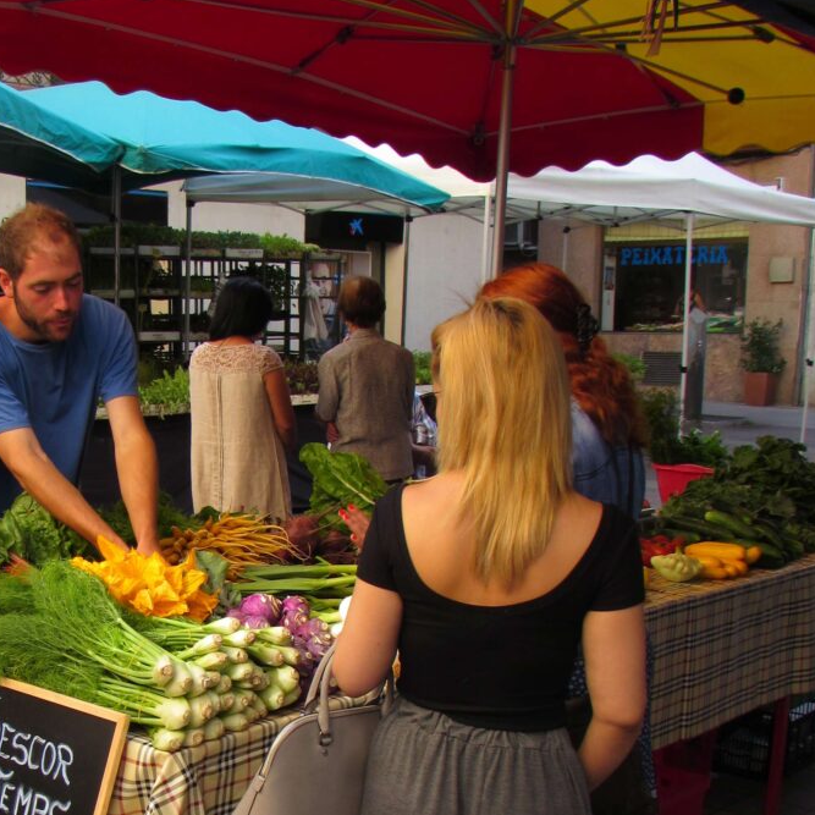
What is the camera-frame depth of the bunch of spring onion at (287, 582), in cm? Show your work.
Edges: (232, 583), (353, 589)
True span across the view ≈ 36.4 cm
Span in the image = √((353 - 232)² + (589 - 583)²) = 121 px
Focal length ≈ 1030 px
Depth = focal length × true span / span in the image = 1030 × 36.4 / 121 = 309.9 cm
